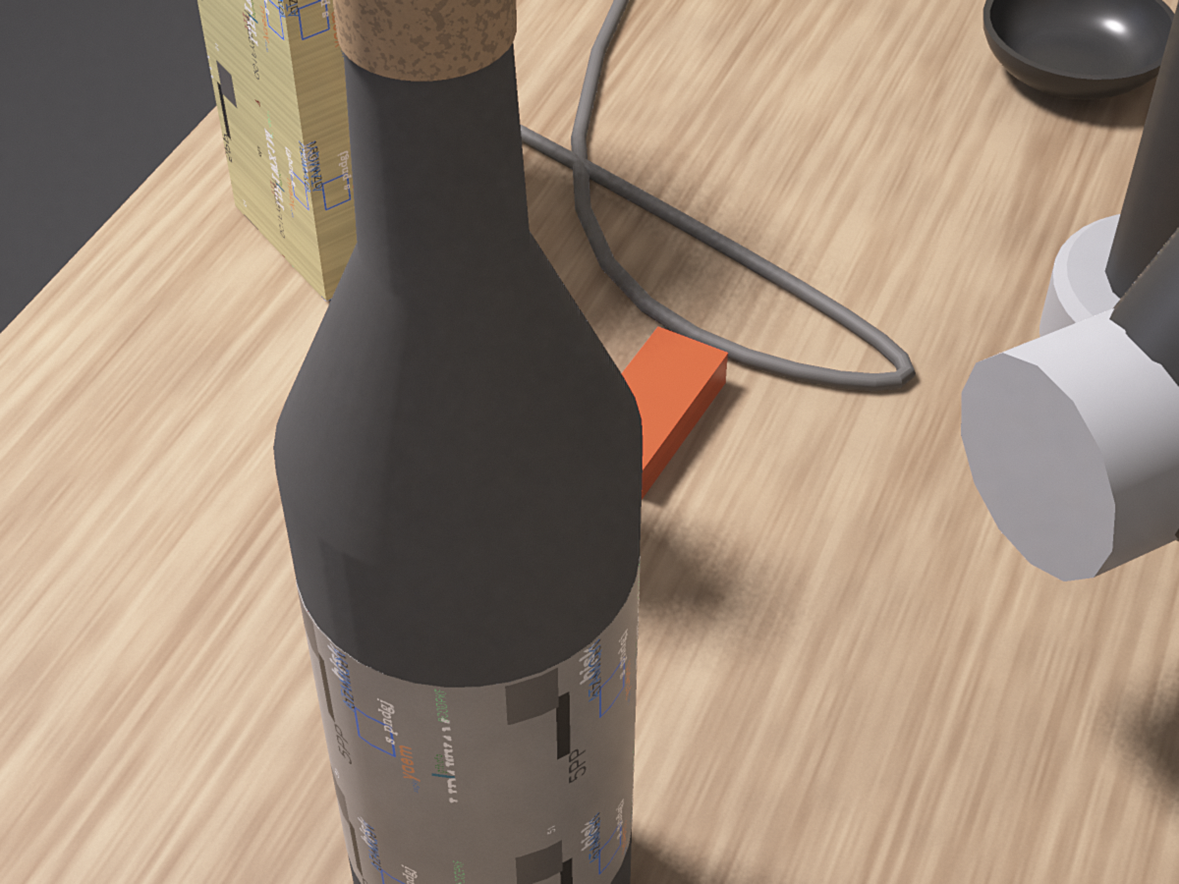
In this photo, of the spot at pixel (513, 112) and the bowl seen at (1079, 43), the one closer to the camera is the spot at pixel (513, 112).
From the lens, the spot at pixel (383, 548) is about three hundred forty-eight millimetres away.
The distance between the lens and the spot at pixel (867, 261) is six hundred ninety-three millimetres.
The spot at pixel (68, 467) lies at roughly six hundred twenty millimetres from the camera.
